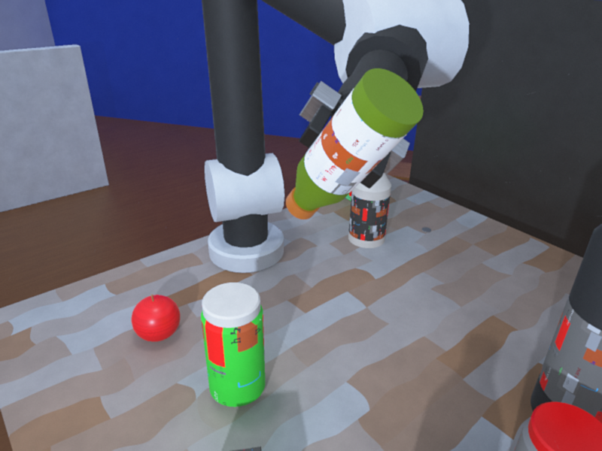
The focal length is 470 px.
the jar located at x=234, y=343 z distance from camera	49 centimeters
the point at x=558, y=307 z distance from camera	72 centimeters
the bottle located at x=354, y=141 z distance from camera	33 centimeters
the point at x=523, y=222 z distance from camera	104 centimeters
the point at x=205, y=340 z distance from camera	51 centimeters
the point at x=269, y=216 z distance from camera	96 centimeters
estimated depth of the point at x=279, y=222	94 centimeters
